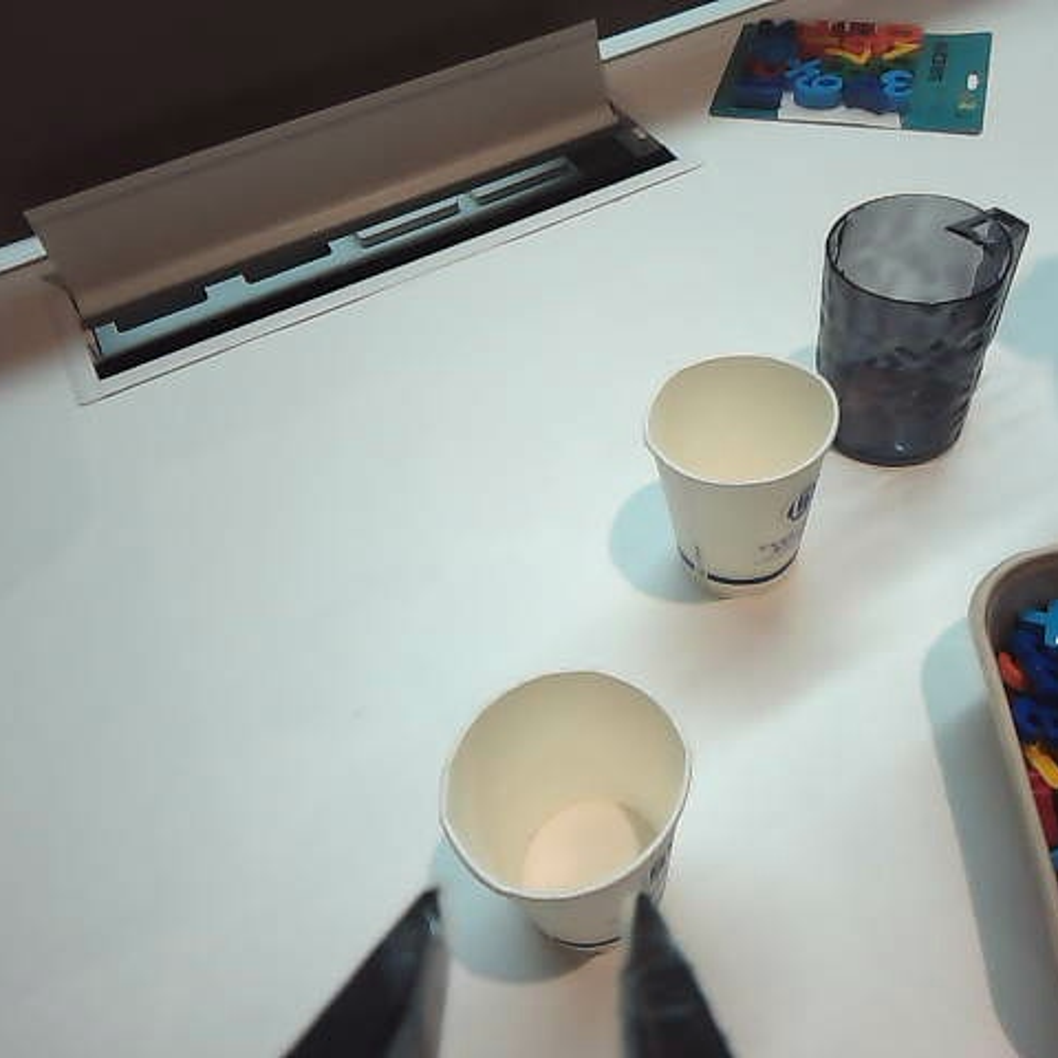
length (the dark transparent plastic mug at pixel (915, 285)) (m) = 0.12
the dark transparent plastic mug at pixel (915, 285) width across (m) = 0.07
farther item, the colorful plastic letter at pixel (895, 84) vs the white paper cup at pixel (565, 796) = colorful plastic letter
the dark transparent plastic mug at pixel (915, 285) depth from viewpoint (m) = 0.47
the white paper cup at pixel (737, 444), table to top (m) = 0.09
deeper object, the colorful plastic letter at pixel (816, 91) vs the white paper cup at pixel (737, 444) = colorful plastic letter
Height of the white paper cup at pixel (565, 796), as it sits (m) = 0.09
